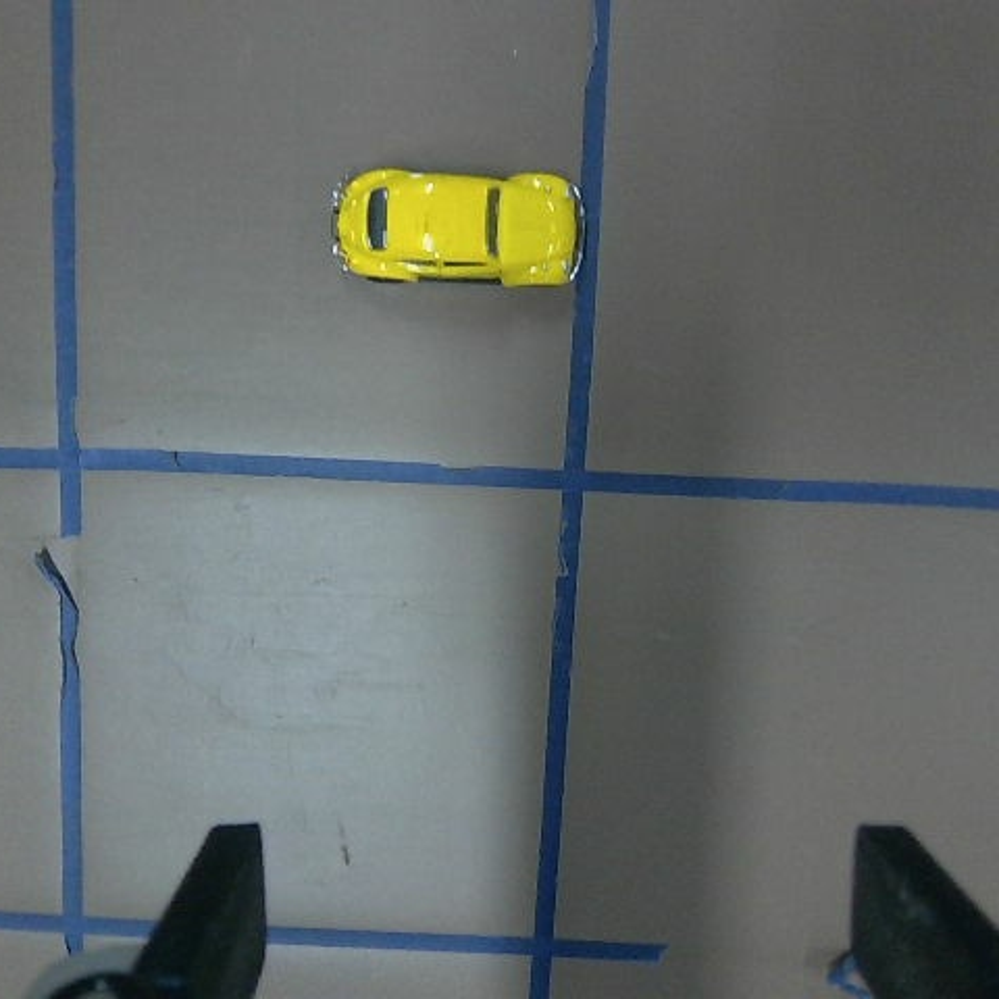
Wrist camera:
The horizontal offset in the image from the tool tip to the car at (x=402, y=223) is 0.045 metres to the left.
The forward offset of the car at (x=402, y=223) from the gripper's fingertips along the approach axis is 0.284 metres.
